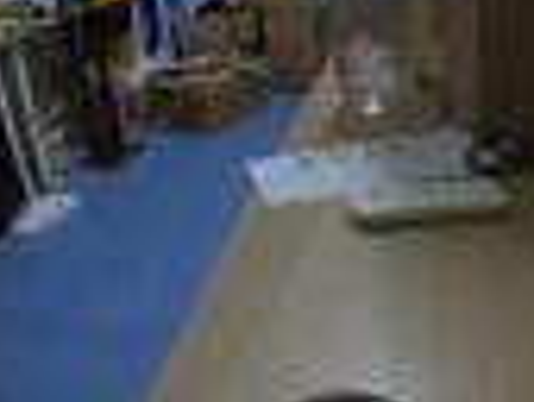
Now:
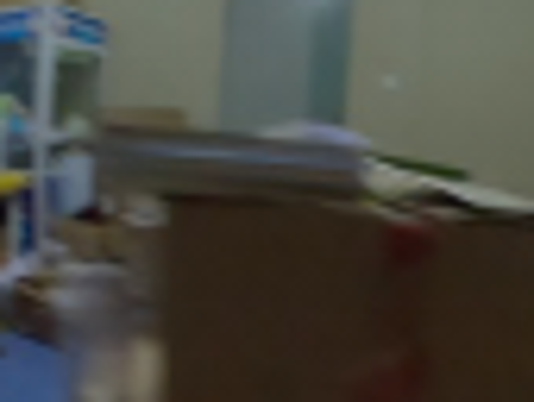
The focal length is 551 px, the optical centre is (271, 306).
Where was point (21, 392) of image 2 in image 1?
[175, 178]
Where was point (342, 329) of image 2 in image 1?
out of view
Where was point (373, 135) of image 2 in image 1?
out of view
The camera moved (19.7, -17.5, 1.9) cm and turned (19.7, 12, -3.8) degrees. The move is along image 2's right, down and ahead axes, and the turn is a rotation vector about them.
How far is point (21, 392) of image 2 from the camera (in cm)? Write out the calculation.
In image 1: (175, 178)
Lens distortion: too large to triangulate
Depth by eye ≈ 214.8 cm
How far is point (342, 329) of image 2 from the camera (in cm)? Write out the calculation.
In image 1: out of view, so can't triangulate
Depth by eye ≈ 45.6 cm
